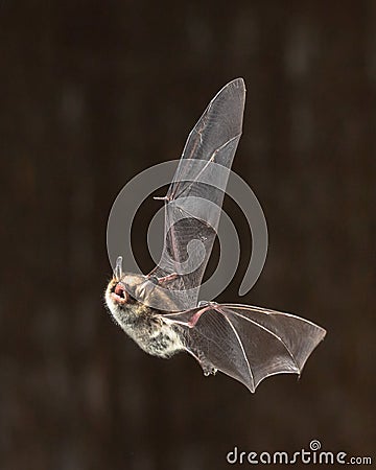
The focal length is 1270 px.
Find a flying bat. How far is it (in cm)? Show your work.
Pixel: (186, 263)
Edge pixels: (214, 97), (217, 370)
Size in pixels = √((217 - 214)² + (370 - 97)²) = 273 px
Physical size ≈ 12.5 cm
Depth = focal length · physical size / size in pixels = 1270 · 12.5 / 273 = 58.2 cm
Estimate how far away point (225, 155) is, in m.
0.59
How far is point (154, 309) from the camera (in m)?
0.58
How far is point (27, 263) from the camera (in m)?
0.65
